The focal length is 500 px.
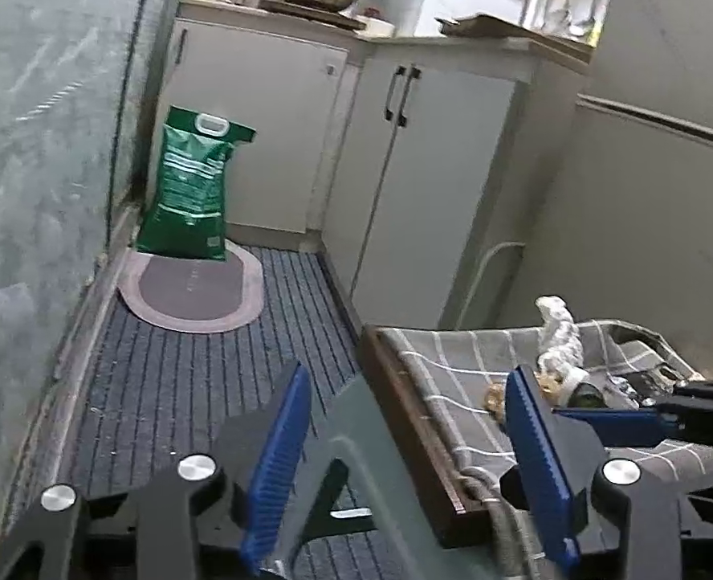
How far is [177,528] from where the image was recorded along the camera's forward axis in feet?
0.221

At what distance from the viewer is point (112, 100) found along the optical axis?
81.1 centimetres

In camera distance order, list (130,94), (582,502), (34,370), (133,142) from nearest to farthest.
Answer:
(582,502) < (34,370) < (130,94) < (133,142)

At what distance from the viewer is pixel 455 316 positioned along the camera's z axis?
78.7 centimetres

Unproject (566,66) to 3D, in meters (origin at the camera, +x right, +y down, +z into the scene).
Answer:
(0.304, -0.327, 0.623)

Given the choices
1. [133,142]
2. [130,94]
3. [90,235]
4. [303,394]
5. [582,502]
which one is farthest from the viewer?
[133,142]

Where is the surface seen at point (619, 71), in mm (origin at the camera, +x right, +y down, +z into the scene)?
(335, -278, 524)

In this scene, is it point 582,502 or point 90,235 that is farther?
point 90,235

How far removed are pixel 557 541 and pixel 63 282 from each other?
80.2cm

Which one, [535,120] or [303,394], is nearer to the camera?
[303,394]

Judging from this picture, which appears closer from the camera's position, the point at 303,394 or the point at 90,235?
the point at 303,394

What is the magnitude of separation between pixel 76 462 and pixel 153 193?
92.0 cm

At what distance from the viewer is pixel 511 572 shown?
0.190 m

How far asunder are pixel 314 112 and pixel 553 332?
1.239m

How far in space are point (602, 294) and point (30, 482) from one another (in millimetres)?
755

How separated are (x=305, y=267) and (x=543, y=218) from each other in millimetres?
980

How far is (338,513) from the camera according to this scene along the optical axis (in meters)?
0.532

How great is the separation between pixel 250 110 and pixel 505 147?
0.948 metres

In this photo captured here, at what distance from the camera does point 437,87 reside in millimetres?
891

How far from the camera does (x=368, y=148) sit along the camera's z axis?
4.112ft

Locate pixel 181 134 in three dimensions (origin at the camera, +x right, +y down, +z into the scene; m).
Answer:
(-0.511, -0.435, 1.310)

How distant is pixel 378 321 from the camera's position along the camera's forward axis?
106.7 centimetres

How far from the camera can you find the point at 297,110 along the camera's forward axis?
1415 mm
